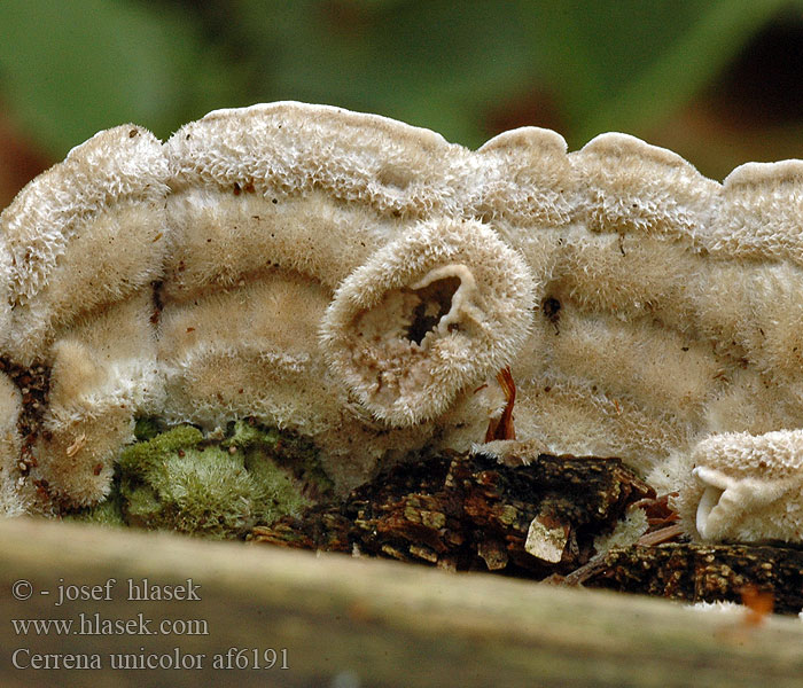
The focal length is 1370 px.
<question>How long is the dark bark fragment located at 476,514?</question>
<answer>about 3.1 cm</answer>
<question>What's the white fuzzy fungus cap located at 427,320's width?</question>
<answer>about 1.6 cm</answer>
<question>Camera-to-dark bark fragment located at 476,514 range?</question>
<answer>about 10.5 cm</answer>
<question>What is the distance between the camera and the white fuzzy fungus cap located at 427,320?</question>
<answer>about 10.7 cm</answer>
